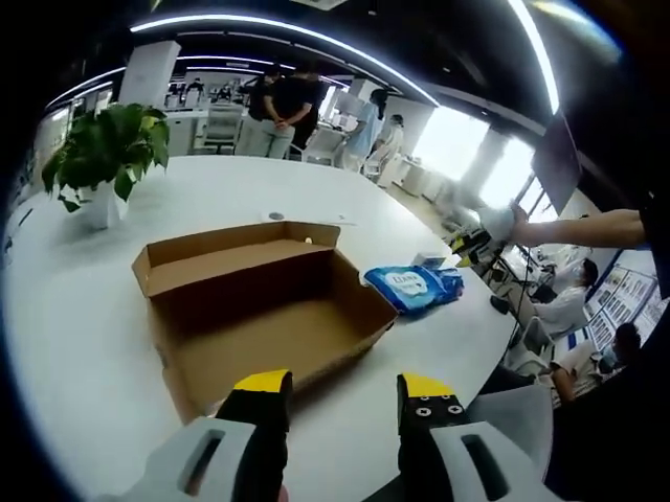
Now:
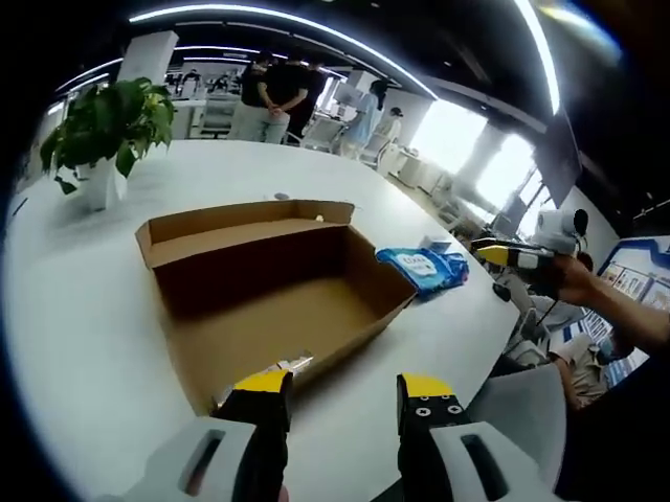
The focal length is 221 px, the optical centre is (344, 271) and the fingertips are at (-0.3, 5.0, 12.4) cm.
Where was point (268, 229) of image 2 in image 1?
[259, 254]
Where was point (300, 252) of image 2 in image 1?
[288, 277]
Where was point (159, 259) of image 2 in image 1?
[155, 287]
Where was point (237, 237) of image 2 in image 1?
[228, 265]
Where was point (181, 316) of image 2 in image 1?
[175, 338]
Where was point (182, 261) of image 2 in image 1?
[177, 290]
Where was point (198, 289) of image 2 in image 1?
[191, 313]
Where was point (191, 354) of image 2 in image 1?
[185, 372]
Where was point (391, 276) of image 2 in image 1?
[372, 300]
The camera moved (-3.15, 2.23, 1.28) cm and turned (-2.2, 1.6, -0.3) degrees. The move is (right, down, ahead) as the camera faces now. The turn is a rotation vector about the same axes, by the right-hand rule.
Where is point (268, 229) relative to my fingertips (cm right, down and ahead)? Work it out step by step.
In image 1: (259, 254)
Lens distortion: too large to triangulate
Estimated depth ≈ 30.6 cm
Right of the camera ≈ -11.2 cm
Down from the camera ≈ -6.2 cm
From the fingertips = (right, down, depth) − fingertips = (-11.2, -6.2, 30.6) − (-0.3, 5.0, 12.4) = (-10.9, -11.2, 18.2) cm
Would the fingertips close on that exact spot? no
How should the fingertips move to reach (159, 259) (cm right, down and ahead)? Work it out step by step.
In image 1: (155, 287)
Lens distortion: too large to triangulate
Estimated depth ≈ 17.0 cm
Right of the camera ≈ -19.3 cm
Down from the camera ≈ -1.2 cm
From the fingertips = (right, down, depth) − fingertips = (-19.3, -1.2, 17.0) − (-0.3, 5.0, 12.4) = (-19.0, -6.2, 4.6) cm
Would the fingertips close on that exact spot? no
